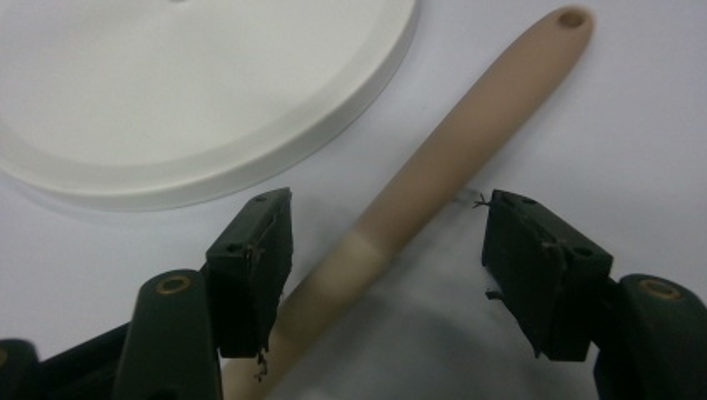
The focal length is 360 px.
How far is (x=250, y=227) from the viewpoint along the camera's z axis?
76mm

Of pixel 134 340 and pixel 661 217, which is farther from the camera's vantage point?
pixel 661 217

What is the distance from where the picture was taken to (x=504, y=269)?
0.09m

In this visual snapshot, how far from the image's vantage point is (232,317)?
70 millimetres

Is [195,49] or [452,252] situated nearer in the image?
[452,252]

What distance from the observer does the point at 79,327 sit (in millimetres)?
118

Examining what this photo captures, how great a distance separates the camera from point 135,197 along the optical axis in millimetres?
124

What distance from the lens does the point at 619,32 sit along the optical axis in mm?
142

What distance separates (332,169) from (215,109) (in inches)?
1.95

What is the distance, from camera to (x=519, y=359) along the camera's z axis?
0.10 m

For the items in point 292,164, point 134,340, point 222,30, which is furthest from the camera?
point 222,30

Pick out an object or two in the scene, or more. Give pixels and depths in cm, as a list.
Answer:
- spatula [432, 170]: 11.2 cm

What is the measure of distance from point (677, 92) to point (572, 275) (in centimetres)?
11.2

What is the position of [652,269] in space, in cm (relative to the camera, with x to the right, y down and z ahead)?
(8.9, 2.0, 10.7)

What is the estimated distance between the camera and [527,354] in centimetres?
10.1

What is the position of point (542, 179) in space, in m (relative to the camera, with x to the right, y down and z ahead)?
(0.064, -0.007, 0.121)

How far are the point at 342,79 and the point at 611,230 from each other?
102mm

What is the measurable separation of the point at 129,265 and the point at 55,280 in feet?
0.09
